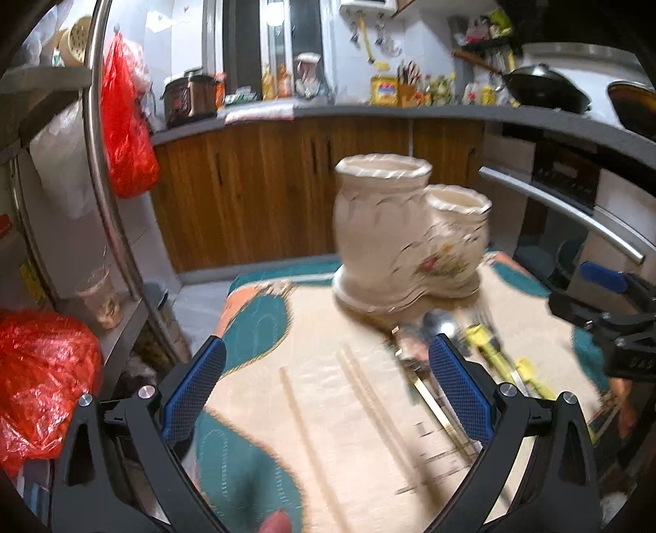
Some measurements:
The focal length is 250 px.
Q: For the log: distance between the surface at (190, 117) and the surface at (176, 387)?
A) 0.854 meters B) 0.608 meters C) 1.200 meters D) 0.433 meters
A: C
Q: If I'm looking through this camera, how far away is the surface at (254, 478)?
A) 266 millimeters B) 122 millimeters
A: B
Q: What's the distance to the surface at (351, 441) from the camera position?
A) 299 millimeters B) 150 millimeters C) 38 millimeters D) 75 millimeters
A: B
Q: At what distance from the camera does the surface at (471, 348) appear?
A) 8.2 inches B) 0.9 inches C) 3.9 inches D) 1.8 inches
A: A
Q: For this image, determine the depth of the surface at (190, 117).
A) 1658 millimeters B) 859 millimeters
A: B
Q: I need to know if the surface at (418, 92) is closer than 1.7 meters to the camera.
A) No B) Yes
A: B
